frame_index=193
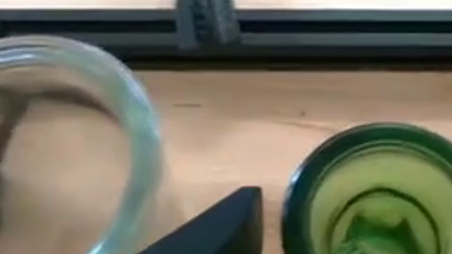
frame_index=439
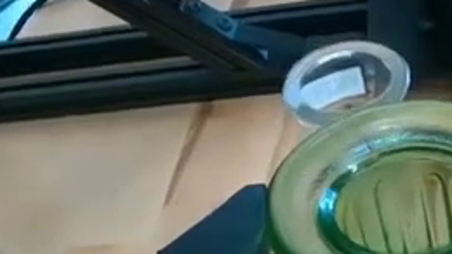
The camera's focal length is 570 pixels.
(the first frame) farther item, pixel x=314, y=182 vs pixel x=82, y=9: Pixel x=82, y=9
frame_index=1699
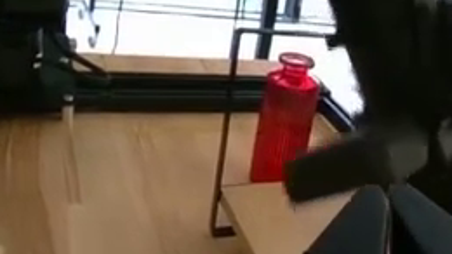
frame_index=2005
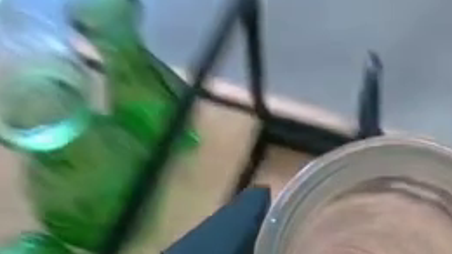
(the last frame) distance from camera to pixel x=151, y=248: 38 centimetres
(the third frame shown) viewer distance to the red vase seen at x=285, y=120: 54 centimetres
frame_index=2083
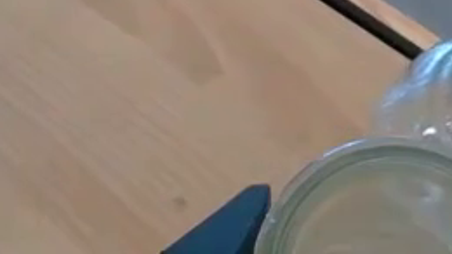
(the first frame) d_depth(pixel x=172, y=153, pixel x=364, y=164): 14 centimetres
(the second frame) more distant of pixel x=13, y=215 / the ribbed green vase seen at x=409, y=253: Pixel x=13, y=215
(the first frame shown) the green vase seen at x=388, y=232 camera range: 11 centimetres
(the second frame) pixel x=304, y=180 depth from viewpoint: 10 centimetres
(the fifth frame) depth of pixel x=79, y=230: 24 centimetres
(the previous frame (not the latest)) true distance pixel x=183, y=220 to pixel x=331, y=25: 133 centimetres
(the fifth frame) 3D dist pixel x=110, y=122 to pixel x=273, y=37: 8 centimetres
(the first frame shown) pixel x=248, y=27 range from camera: 25 centimetres
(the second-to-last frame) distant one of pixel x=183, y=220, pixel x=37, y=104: Pixel x=183, y=220
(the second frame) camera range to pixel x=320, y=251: 9 centimetres
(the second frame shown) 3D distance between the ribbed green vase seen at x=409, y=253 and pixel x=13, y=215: 29 centimetres
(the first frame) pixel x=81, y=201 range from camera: 23 centimetres
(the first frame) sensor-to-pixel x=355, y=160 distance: 10 centimetres
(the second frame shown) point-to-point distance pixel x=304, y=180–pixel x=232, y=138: 23 centimetres
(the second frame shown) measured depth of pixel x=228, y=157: 32 centimetres
